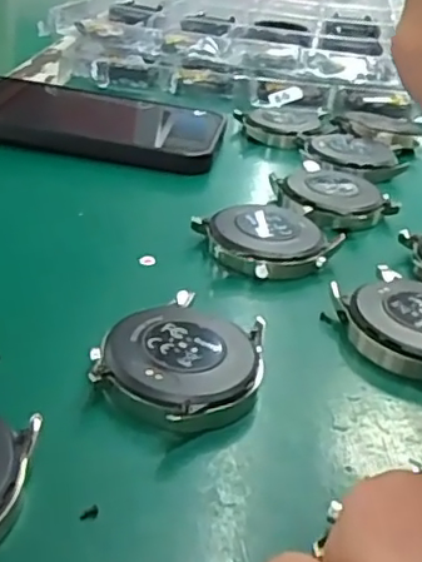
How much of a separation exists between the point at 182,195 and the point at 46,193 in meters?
0.06

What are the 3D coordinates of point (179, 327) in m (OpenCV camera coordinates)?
(-0.010, 0.013, 0.212)

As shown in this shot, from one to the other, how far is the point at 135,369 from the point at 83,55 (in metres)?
0.33

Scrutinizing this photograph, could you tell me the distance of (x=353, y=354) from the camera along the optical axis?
0.23 meters

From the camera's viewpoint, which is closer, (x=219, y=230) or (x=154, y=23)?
(x=219, y=230)

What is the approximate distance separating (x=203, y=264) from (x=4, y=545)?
137mm

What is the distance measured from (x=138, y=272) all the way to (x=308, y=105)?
212mm

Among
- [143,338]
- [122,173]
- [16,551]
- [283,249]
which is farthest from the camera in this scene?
[122,173]

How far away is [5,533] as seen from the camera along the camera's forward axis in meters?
0.16

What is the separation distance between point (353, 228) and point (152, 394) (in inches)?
5.77

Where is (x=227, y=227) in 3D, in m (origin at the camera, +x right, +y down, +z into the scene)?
(0.006, -0.021, 0.273)

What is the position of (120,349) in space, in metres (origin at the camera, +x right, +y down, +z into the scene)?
(-0.026, 0.019, 0.201)

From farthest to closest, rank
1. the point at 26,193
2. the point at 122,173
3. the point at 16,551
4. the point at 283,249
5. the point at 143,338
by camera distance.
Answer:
the point at 122,173
the point at 26,193
the point at 283,249
the point at 143,338
the point at 16,551

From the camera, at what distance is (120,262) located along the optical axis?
0.871 feet

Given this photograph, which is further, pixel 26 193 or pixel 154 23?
pixel 154 23

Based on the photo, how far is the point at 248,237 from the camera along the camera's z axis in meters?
0.27

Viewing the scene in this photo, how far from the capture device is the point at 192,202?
0.33 metres

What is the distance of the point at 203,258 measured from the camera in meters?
0.27

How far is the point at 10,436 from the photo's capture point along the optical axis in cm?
16.9

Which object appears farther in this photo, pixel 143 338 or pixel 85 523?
pixel 143 338

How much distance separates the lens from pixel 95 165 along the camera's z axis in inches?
13.25

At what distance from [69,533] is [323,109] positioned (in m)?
0.32

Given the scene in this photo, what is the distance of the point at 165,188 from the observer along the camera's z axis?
33.3 centimetres
